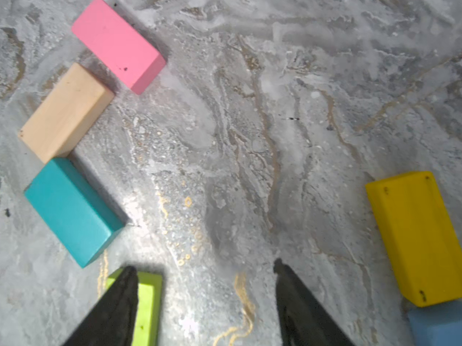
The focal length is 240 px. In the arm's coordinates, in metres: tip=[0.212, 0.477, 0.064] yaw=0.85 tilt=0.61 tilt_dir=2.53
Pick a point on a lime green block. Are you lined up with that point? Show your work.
Lime green block: at (147, 319)
Where the gripper would land if it went straight down: (215, 245)
Offset right in the image ≈ -0.038 m
Offset up in the image ≈ -0.036 m
Image right, in the arm's axes = (cos(yaw), sin(yaw)) = (cos(0.85), sin(0.85)) = (0.660, 0.751)
Image up, in the arm's axes = (-sin(yaw), cos(yaw)) = (-0.751, 0.660)
Move = offset right × image right + offset up × image up = -0.038 × (0.660, 0.751) + (-0.036) × (-0.751, 0.660) = (0.002, -0.052) m
Target = tip + move = (0.212, 0.477) + (0.002, -0.052) = (0.214, 0.425) m
Length of the move = √(0.002² + (-0.052)²) = 0.052 m
Lined up (within 0.02 m)? 0.052 ≥ 0.02, so no
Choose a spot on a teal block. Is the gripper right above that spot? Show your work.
Teal block: at (82, 221)
Where the gripper would land if it went straight down: (215, 245)
Offset right in the image ≈ -0.079 m
Offset up in the image ≈ 0.013 m
Image right, in the arm's axes = (cos(yaw), sin(yaw)) = (cos(0.85), sin(0.85)) = (0.660, 0.751)
Image up, in the arm's axes = (-sin(yaw), cos(yaw)) = (-0.751, 0.660)
Move = offset right × image right + offset up × image up = -0.079 × (0.660, 0.751) + 0.013 × (-0.751, 0.660) = (-0.062, -0.051) m
Target = tip + move = (0.212, 0.477) + (-0.062, -0.051) = (0.150, 0.426) m
Length of the move = √((-0.062)² + (-0.051)²) = 0.080 m
Lined up (within 0.02 m)? 0.080 ≥ 0.02, so no
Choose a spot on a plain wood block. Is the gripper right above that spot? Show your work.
Plain wood block: at (55, 127)
Where the gripper would land if it went straight down: (215, 245)
Offset right in the image ≈ -0.102 m
Offset up in the image ≈ 0.066 m
Image right, in the arm's axes = (cos(yaw), sin(yaw)) = (cos(0.85), sin(0.85)) = (0.660, 0.751)
Image up, in the arm's axes = (-sin(yaw), cos(yaw)) = (-0.751, 0.660)
Move = offset right × image right + offset up × image up = -0.102 × (0.660, 0.751) + 0.066 × (-0.751, 0.660) = (-0.117, -0.033) m
Target = tip + move = (0.212, 0.477) + (-0.117, -0.033) = (0.095, 0.444) m
Length of the move = √((-0.117)² + (-0.033)²) = 0.122 m
Lined up (within 0.02 m)? 0.122 ≥ 0.02, so no
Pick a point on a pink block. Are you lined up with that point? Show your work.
Pink block: at (108, 35)
Where the gripper would land if it went straight down: (215, 245)
Offset right in the image ≈ -0.068 m
Offset up in the image ≈ 0.120 m
Image right, in the arm's axes = (cos(yaw), sin(yaw)) = (cos(0.85), sin(0.85)) = (0.660, 0.751)
Image up, in the arm's axes = (-sin(yaw), cos(yaw)) = (-0.751, 0.660)
Move = offset right × image right + offset up × image up = -0.068 × (0.660, 0.751) + 0.120 × (-0.751, 0.660) = (-0.135, 0.028) m
Target = tip + move = (0.212, 0.477) + (-0.135, 0.028) = (0.077, 0.505) m
Length of the move = √((-0.135)² + 0.028²) = 0.138 m
Lined up (within 0.02 m)? 0.138 ≥ 0.02, so no
